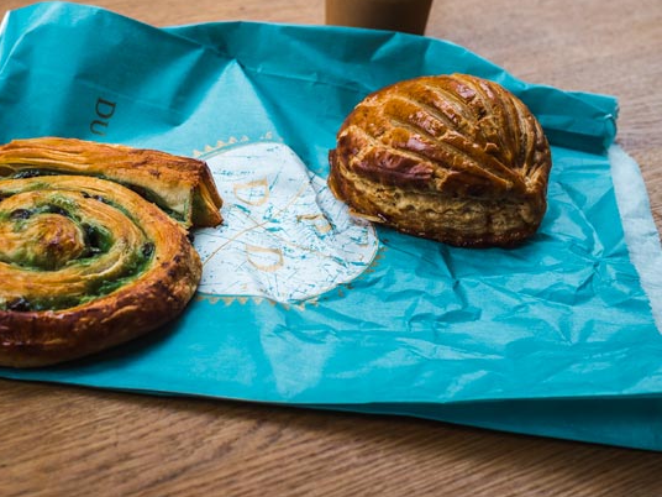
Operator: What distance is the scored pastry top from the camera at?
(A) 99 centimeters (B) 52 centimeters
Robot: B
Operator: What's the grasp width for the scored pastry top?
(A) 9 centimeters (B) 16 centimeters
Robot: A
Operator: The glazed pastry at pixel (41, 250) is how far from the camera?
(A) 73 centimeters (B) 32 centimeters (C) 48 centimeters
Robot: C
